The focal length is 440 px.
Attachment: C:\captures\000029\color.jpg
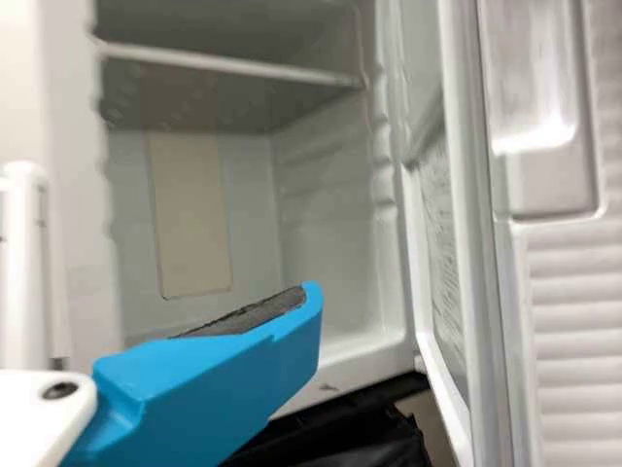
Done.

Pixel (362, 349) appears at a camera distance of 43.4 centimetres.
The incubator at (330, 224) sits 56.5 centimetres from the camera.
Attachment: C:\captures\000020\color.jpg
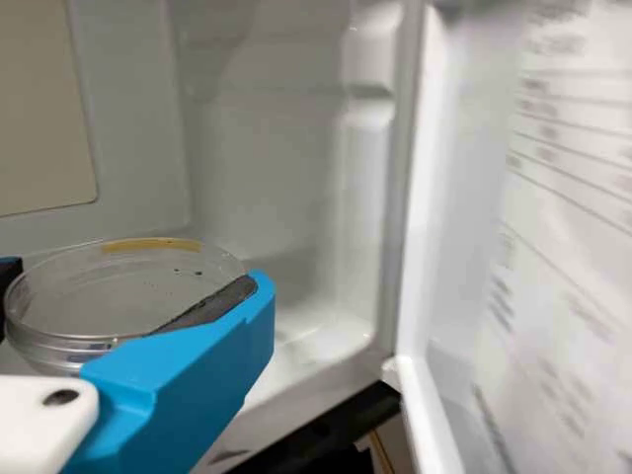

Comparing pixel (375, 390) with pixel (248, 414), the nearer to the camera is pixel (248, 414).
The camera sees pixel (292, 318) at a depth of 31.5 centimetres.
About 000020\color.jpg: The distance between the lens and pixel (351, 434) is 27.6 centimetres.
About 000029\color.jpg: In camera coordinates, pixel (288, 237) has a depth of 65.8 centimetres.
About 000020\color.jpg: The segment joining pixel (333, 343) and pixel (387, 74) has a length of 16.5 centimetres.
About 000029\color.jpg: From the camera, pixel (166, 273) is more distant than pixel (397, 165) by 13.6 centimetres.
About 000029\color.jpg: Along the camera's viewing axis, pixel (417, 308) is 43.7 centimetres out.
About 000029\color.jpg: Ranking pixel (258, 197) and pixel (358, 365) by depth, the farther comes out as pixel (258, 197).
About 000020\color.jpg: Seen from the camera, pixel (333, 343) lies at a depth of 28.6 centimetres.
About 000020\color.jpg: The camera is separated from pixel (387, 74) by 24.4 centimetres.
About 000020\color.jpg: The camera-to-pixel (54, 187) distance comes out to 38.1 centimetres.
